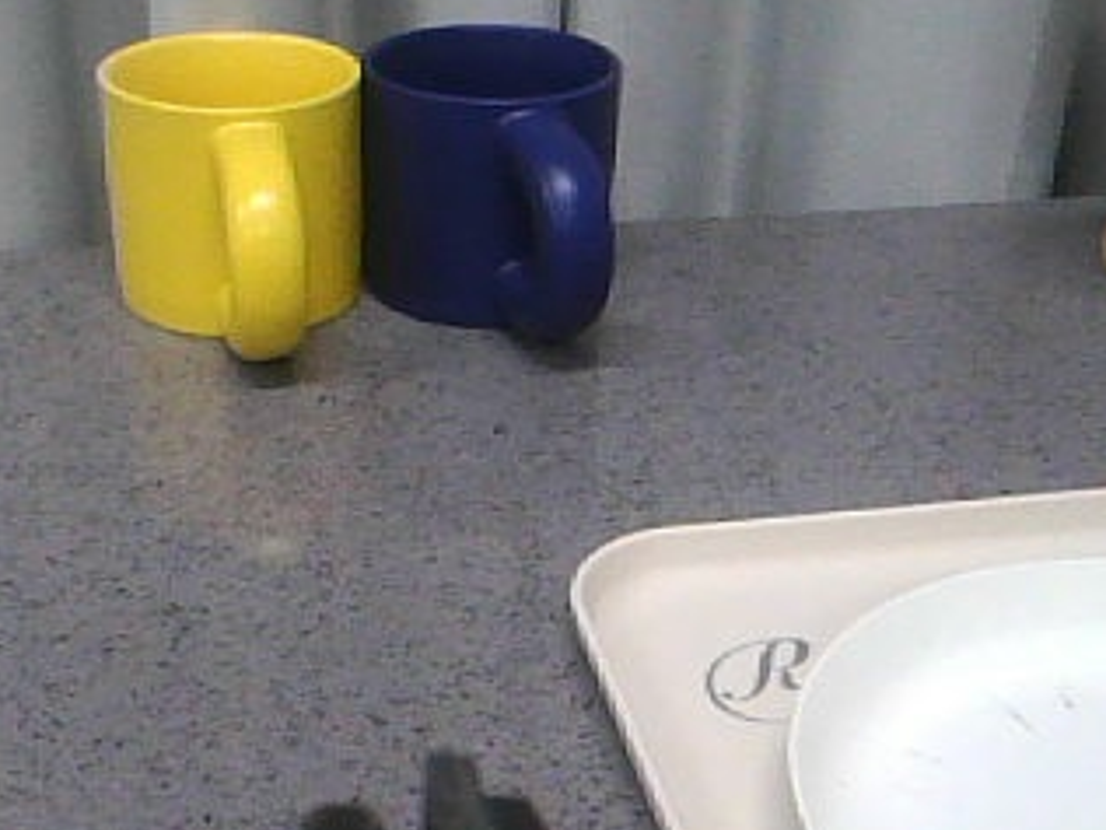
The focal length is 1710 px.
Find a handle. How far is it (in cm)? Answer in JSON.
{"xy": [554, 288], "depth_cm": 54.7}
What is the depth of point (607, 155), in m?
0.572
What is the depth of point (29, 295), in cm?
61.4
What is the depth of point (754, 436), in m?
0.526
